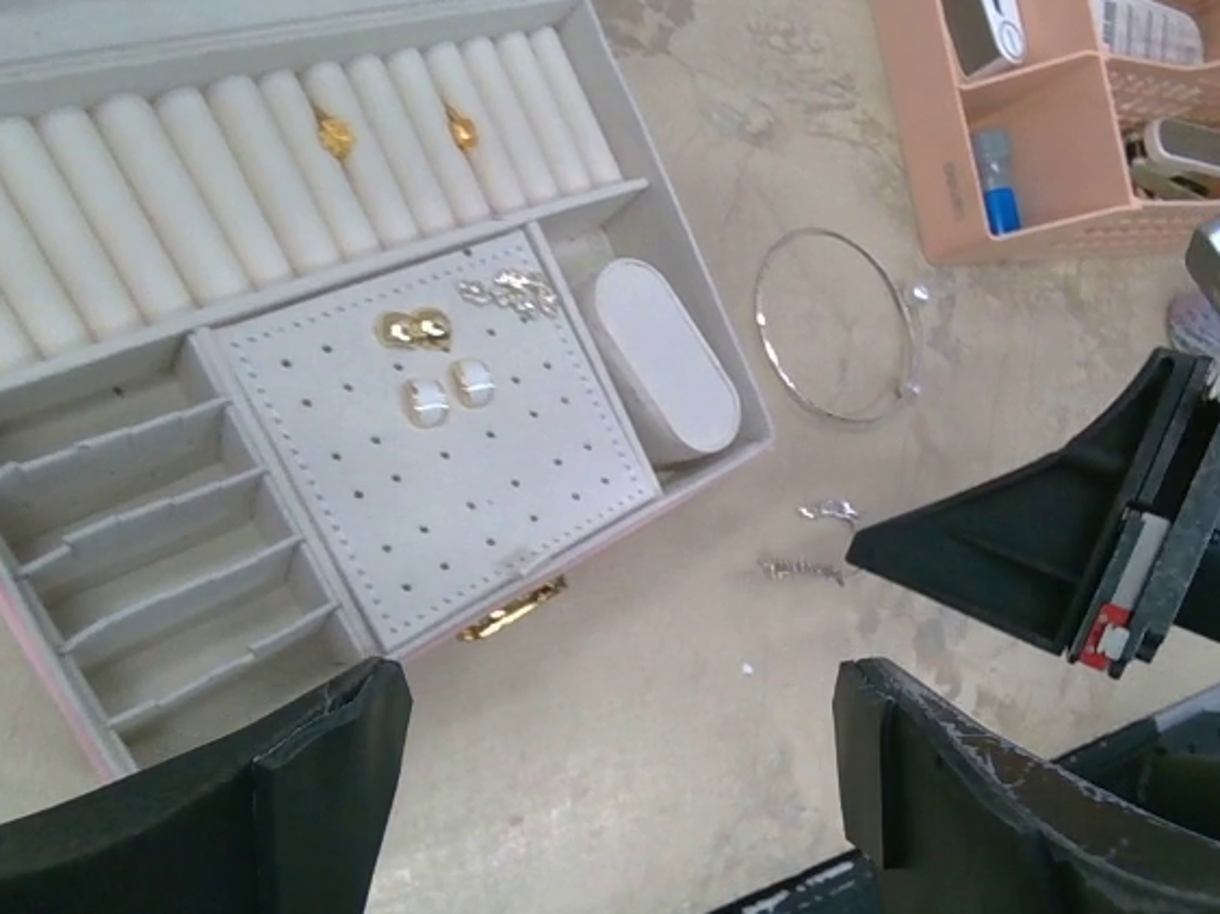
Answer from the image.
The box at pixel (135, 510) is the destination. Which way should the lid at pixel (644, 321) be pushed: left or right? left
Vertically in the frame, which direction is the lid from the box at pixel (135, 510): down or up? up
